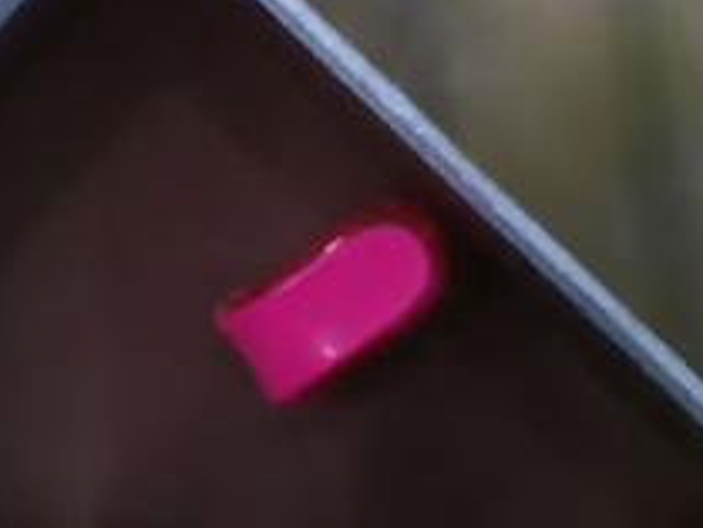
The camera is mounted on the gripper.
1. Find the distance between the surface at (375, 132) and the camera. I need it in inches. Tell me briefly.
Depth: 10.6 inches.
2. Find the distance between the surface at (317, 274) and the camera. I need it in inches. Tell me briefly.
Depth: 9.5 inches.
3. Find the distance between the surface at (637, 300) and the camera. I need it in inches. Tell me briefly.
Depth: 11.2 inches.
